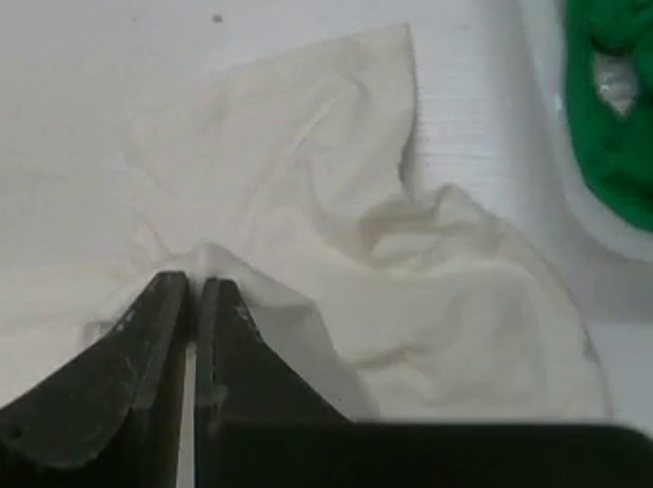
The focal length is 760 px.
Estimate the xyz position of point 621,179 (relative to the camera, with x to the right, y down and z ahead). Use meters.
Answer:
(0.119, -0.027, 0.326)

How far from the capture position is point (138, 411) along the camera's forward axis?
3.24 inches

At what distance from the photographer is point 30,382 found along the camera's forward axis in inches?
18.33

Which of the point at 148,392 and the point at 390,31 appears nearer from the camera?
the point at 148,392

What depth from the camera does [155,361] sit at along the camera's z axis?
9.9cm

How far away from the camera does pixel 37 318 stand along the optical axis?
1.537 ft

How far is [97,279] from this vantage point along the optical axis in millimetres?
465

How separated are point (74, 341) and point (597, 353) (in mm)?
301

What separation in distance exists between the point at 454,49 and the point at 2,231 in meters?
0.306

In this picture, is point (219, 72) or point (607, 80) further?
point (219, 72)

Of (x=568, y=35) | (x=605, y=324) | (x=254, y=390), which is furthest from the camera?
(x=605, y=324)

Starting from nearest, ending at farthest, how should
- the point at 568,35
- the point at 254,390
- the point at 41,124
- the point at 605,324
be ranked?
the point at 254,390
the point at 568,35
the point at 605,324
the point at 41,124

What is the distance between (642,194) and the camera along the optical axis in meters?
0.332

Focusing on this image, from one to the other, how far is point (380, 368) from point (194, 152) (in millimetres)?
171

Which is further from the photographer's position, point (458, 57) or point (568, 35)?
point (458, 57)

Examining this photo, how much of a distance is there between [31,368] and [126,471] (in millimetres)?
433

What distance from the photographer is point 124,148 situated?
0.471 meters

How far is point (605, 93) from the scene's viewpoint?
398mm

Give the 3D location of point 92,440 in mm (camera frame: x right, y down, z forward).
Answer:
(-22, 18, 69)

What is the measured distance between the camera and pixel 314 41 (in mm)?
459

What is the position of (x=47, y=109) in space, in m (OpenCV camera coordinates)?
(-0.185, -0.089, 0.482)

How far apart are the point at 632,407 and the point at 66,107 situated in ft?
1.231

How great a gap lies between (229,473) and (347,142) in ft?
1.354
